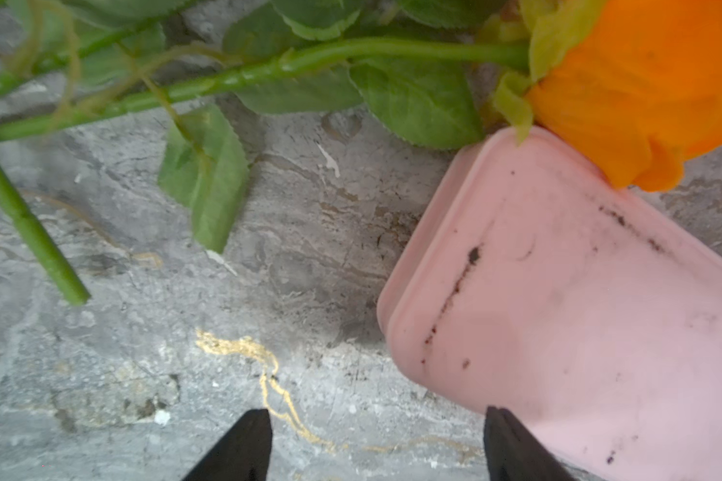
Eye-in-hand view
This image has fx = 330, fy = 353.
side offset from the jaws to the pink box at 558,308 (centimetres; positive means right): 6.1
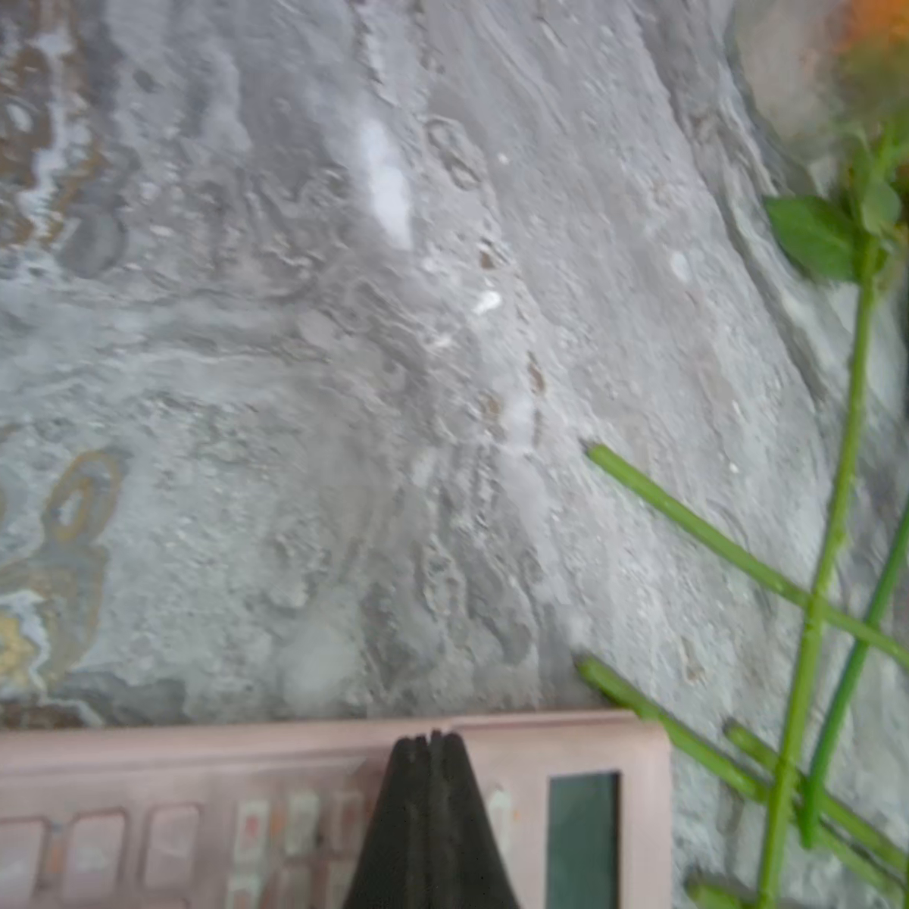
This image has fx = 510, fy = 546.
side offset from the jaws to the green stem at 816,781 (centimetres; use signs: + is right): 13.0
